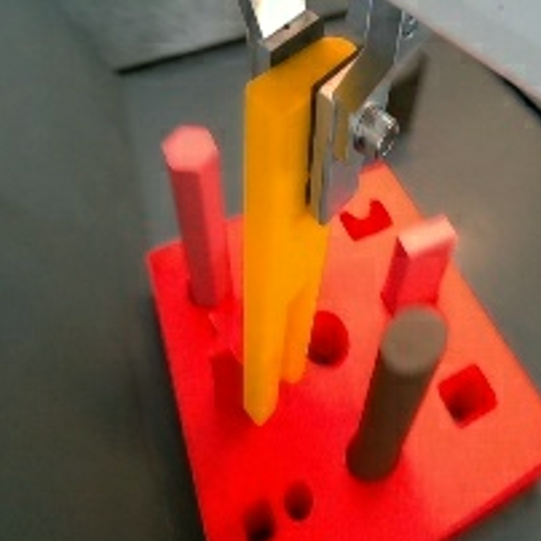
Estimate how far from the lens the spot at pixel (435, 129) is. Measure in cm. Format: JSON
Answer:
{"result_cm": 50.7}
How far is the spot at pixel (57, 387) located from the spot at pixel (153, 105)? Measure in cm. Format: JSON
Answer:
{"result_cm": 35.1}
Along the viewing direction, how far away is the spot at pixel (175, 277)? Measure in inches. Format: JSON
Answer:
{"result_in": 13.2}
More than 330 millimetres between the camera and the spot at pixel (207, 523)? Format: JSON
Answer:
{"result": false}
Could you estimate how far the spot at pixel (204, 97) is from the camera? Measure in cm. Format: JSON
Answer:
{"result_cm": 54.3}
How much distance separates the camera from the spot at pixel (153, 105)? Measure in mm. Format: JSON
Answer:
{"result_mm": 537}
